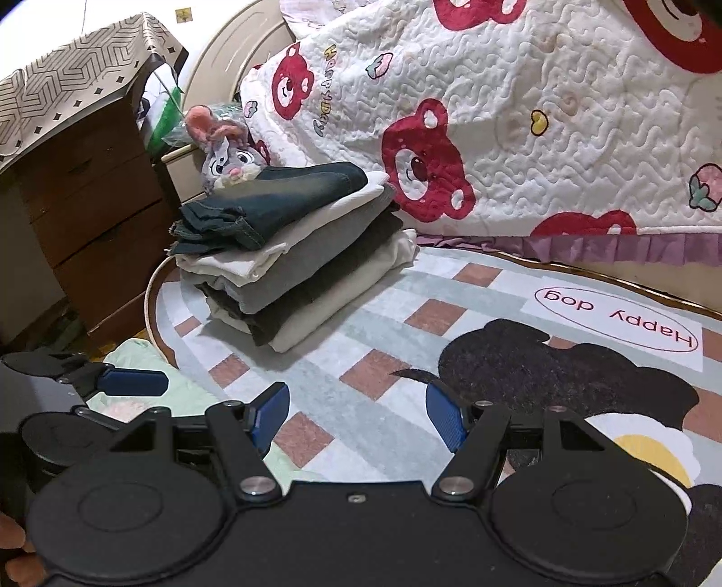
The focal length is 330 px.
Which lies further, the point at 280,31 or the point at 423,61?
the point at 280,31

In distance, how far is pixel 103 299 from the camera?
67.2 cm

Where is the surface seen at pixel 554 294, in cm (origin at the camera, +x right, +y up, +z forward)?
(30.8, 2.6, 44.7)

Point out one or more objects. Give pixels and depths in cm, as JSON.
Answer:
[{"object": "pale green cloth", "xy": [190, 398], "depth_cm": 45.0}, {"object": "checked rug", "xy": [388, 312], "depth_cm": 52.5}, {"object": "plush rabbit", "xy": [226, 158], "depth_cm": 83.6}]

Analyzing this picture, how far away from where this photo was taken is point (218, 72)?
1.055 meters

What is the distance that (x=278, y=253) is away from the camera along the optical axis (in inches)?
16.72

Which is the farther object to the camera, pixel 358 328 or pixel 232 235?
pixel 358 328

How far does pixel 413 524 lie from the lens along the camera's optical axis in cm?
4.8

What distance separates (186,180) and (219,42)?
28.74 inches

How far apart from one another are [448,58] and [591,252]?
41.0 centimetres

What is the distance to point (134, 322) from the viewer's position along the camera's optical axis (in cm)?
74.1

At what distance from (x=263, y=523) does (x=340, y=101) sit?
2.704ft

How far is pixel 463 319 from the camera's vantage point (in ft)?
1.511

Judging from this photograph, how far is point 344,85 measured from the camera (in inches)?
25.58

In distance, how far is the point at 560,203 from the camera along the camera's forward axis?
0.442m

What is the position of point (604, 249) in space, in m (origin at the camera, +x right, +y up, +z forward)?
(0.401, 0.097, 0.419)

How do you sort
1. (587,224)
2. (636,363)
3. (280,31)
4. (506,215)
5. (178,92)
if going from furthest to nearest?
(280,31) → (178,92) → (506,215) → (587,224) → (636,363)

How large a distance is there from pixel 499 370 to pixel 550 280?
0.718ft
